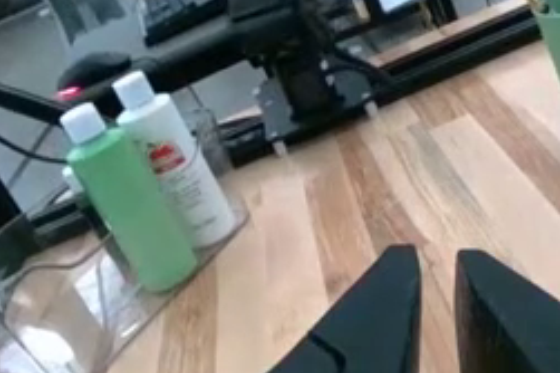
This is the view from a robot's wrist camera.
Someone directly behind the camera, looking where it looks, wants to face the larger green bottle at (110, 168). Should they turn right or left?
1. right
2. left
2
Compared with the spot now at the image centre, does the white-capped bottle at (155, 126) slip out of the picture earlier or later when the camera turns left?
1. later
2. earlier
1
